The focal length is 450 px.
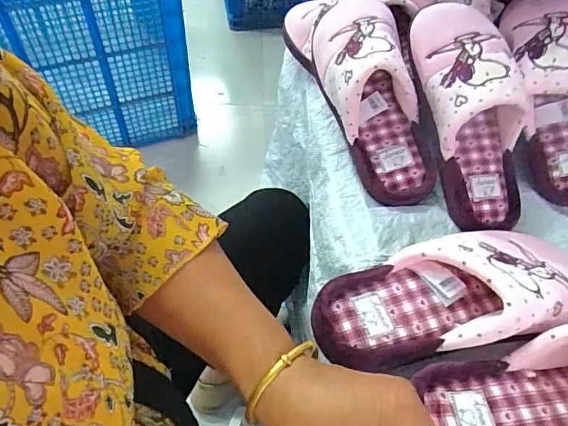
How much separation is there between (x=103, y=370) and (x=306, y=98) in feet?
1.408

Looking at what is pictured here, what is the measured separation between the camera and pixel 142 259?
1.007ft

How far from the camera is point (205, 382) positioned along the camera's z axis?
79.3cm

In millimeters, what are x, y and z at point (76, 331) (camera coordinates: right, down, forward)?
(-104, 59, 225)

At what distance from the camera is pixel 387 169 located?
47.1 centimetres

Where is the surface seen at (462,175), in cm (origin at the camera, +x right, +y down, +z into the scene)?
(17.8, -3.8, 45.2)

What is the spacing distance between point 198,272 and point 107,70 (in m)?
0.862

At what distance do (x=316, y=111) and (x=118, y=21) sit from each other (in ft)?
2.017

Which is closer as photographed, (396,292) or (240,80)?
(396,292)

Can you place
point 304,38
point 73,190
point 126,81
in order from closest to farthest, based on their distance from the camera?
point 73,190 → point 304,38 → point 126,81

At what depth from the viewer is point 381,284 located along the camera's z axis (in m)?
0.380

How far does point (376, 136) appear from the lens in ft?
1.570

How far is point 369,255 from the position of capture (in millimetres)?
430

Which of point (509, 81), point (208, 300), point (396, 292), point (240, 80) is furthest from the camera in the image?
point (240, 80)

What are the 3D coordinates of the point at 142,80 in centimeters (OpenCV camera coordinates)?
(-34.4, -32.3, 106.4)

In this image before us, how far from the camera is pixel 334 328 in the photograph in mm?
351

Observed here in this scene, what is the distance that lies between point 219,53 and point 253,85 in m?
0.225

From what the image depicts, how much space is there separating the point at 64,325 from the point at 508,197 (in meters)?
0.414

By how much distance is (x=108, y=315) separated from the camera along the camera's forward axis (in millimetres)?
256

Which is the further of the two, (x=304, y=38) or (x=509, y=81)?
(x=304, y=38)

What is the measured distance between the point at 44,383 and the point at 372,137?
37.9cm

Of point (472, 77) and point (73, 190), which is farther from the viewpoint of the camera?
point (472, 77)

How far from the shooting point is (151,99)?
1.110 metres
